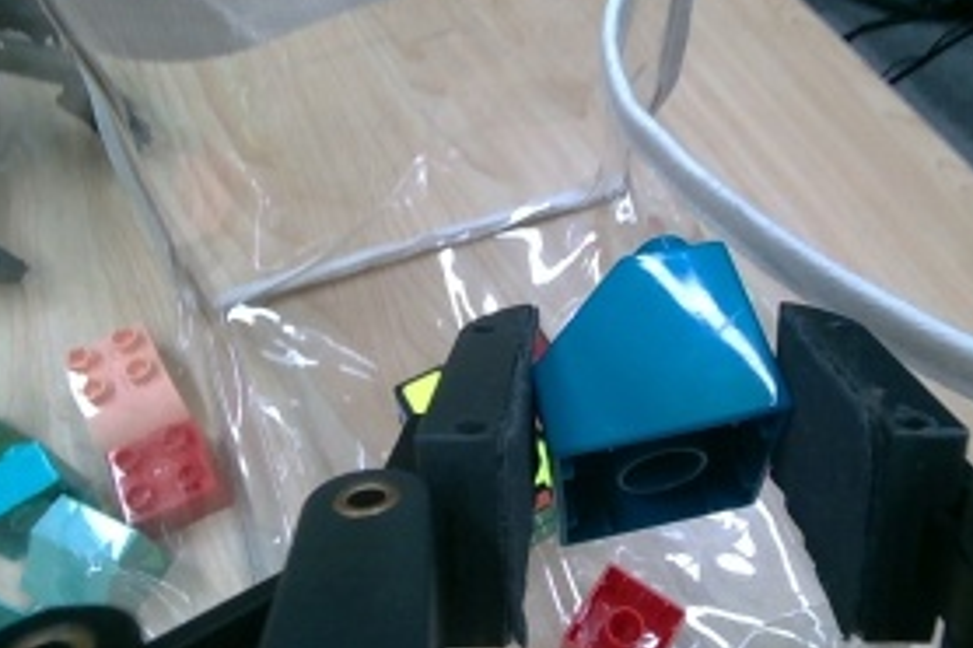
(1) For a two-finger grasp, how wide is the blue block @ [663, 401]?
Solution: Best guess: 2.8 cm.
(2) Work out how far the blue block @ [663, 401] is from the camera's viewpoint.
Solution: 8.5 cm, roughly.
